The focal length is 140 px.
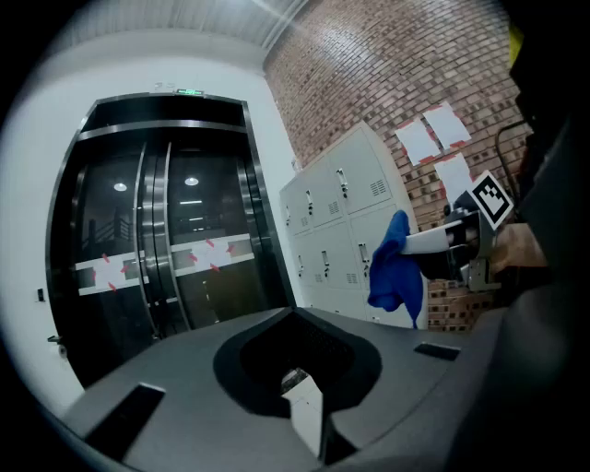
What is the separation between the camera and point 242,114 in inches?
51.09

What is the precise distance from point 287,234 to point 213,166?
3.345 feet

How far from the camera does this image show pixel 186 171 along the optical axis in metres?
1.032

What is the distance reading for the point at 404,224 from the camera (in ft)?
0.579

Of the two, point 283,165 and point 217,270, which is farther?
point 283,165

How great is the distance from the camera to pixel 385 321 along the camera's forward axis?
650mm

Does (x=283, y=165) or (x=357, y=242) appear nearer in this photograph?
(x=357, y=242)

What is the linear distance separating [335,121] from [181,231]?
1715mm

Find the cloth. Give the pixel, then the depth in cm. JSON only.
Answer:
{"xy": [395, 268], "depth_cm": 17.5}

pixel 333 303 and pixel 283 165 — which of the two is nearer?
pixel 333 303

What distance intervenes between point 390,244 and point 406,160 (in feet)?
3.415

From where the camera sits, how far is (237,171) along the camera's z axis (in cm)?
134.0

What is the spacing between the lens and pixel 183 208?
3.217ft

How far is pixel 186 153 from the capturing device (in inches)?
41.21

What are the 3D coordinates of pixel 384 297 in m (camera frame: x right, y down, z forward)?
(0.137, 0.095, 0.182)

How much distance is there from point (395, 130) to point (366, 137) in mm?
484

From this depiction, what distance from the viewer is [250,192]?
137.2 cm

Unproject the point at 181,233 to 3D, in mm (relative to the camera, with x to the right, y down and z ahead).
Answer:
(-921, -17, 939)
